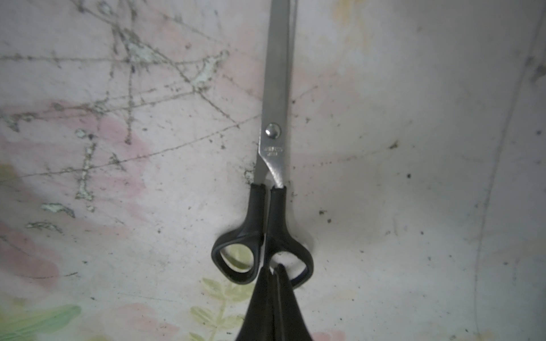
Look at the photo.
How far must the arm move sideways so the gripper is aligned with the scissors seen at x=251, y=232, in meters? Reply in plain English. Laterally, the scissors seen at x=251, y=232 lies away from the gripper tips by 0.010 m to the left.
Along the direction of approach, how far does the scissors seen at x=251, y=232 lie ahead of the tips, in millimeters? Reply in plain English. The axial distance from the jaws to the scissors seen at x=251, y=232 is 10 mm.
